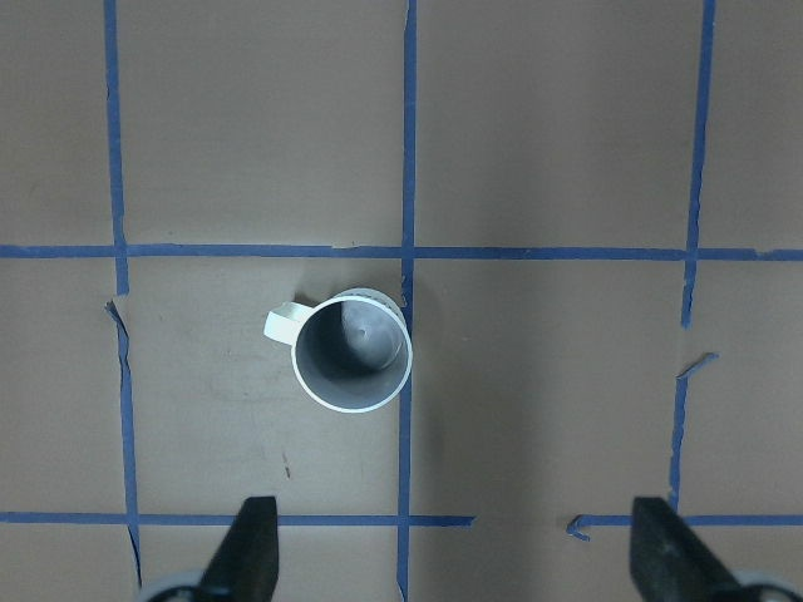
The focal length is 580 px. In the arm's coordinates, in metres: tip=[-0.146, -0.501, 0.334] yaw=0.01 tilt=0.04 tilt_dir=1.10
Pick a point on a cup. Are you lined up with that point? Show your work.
Cup: pixel (349, 344)
Where the gripper would land: (414, 341)
Error right in the image ≈ -0.055 m
Error up in the image ≈ -0.001 m
Image right, in the arm's axes = (cos(yaw), sin(yaw)) = (cos(0.01), sin(0.01)) = (1.000, 0.010)
Image up, in the arm's axes = (-sin(yaw), cos(yaw)) = (-0.010, 1.000)
Move = error right × image right + error up × image up = -0.055 × (1.000, 0.010) + (-0.001) × (-0.010, 1.000) = (-0.055, -0.002) m
Target = tip + move = (-0.146, -0.501) + (-0.055, -0.002) = (-0.201, -0.503) m
Length of the move = √((-0.055)² + (-0.002)²) = 0.055 m
Lined up (within 0.02 m)? 0.055 ≥ 0.02, so no
